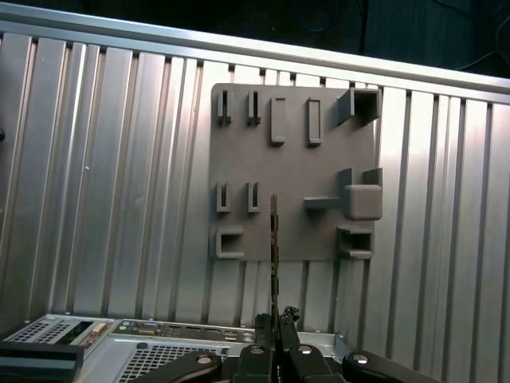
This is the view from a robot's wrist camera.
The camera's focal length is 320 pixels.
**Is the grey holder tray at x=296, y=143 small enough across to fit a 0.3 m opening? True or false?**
True

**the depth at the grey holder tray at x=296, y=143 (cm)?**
About 39.5 cm

